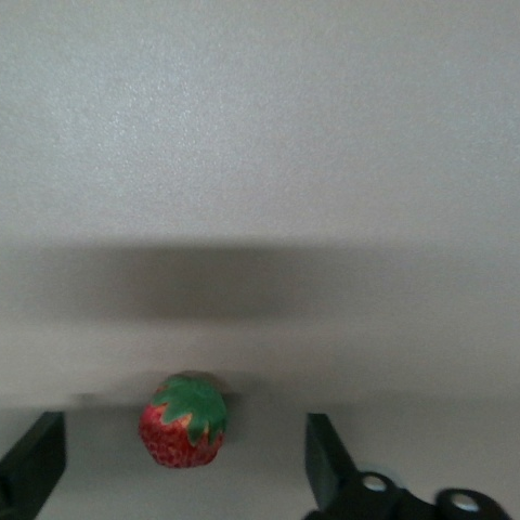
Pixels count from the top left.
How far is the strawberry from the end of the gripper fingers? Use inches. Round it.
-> 1 inch.
